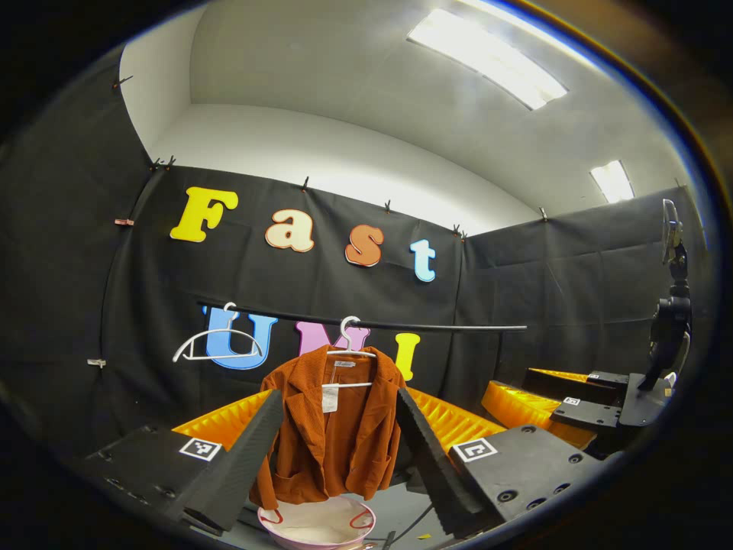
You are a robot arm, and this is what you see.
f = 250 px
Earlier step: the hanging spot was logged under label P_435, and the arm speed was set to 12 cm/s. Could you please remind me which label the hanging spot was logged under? P_435
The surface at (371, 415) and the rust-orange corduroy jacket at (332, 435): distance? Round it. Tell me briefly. Close to 5 inches.
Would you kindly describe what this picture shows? A fisheye view from a gripper shows a rust-orange jacket on a white hanger between its fingers, with an empty hanger on a dark rail, a white tub with a pink rim below, and colourful letters reading "Fast UMI" on black fabric behind.
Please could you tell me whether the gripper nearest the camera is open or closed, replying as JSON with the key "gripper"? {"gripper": "open"}
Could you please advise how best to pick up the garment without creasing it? Lift it by its hanger.
